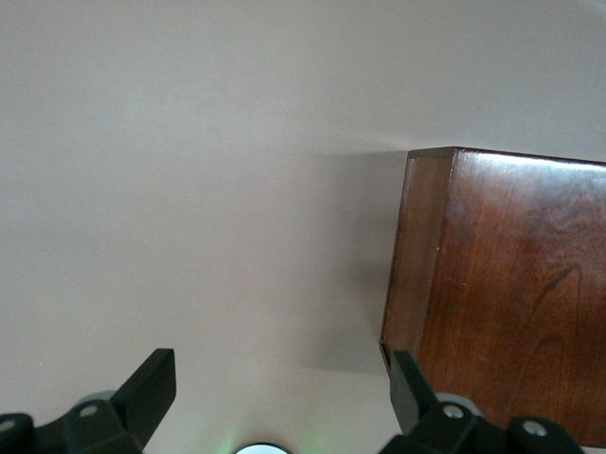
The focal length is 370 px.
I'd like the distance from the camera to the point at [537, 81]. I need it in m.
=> That's 0.572 meters.
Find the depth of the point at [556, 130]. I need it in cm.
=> Estimated at 58.5 centimeters.
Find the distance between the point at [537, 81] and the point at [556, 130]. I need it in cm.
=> My estimate is 8.3 centimeters.
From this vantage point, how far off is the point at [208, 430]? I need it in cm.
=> 71.1 centimeters from the camera.
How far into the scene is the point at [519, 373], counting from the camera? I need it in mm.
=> It's 437 millimeters away.
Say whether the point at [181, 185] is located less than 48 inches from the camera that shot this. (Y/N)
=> Y
